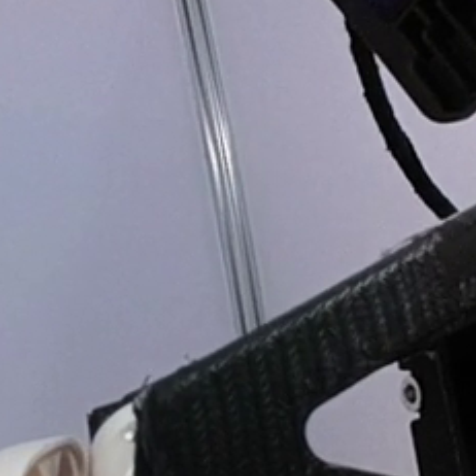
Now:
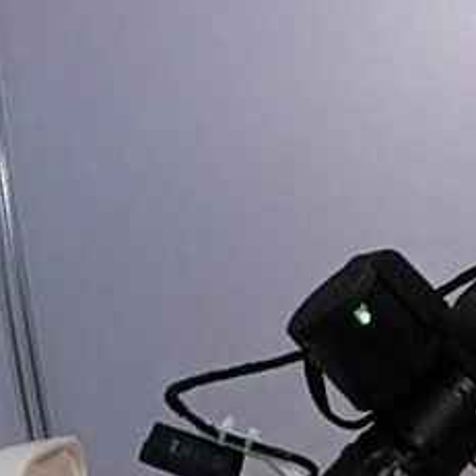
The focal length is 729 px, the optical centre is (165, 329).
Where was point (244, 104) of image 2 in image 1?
hidden
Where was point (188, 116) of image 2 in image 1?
hidden
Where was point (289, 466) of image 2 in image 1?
moved
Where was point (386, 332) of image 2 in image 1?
moved
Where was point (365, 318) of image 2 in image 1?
moved
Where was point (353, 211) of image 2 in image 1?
out of view
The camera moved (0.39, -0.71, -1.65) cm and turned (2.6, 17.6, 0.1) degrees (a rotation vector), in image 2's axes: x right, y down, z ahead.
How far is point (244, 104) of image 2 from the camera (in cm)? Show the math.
In image 1: hidden, so can't triangulate
Depth by eye ≈ 80.0 cm
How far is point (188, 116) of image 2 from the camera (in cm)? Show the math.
In image 1: hidden, so can't triangulate
Depth by eye ≈ 83.8 cm
